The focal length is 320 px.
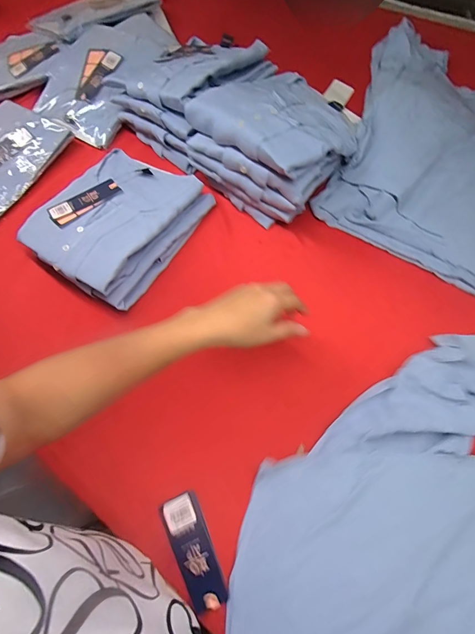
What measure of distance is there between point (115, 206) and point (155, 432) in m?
0.37

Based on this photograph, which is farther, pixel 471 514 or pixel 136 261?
pixel 136 261

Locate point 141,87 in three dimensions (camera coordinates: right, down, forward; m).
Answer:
(-0.166, -0.398, 0.561)

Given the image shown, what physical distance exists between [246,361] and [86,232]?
32.1 centimetres

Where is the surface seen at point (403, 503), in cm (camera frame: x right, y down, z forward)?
(19.5, 21.8, 38.0)

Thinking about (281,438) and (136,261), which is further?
(136,261)

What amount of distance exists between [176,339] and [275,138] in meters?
0.32

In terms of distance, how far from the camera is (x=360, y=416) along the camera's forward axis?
0.41 metres

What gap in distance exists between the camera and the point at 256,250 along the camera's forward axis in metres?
0.55

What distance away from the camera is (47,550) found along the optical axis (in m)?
0.22

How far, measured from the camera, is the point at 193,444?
1.457ft

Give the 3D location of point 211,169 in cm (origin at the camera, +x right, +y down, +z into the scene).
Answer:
(-4.3, -24.6, 54.1)

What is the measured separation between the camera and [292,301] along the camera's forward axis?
0.39m

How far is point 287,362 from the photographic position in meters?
0.48

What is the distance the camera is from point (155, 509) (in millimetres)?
405

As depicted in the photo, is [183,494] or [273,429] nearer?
[183,494]

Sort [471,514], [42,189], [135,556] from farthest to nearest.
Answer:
1. [42,189]
2. [471,514]
3. [135,556]

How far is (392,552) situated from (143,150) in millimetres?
776

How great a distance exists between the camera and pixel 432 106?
0.56 metres

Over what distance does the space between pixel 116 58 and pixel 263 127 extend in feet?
1.55

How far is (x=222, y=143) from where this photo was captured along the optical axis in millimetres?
500

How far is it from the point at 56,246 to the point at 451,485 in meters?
0.63

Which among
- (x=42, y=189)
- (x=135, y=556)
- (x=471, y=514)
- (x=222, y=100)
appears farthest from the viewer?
(x=42, y=189)
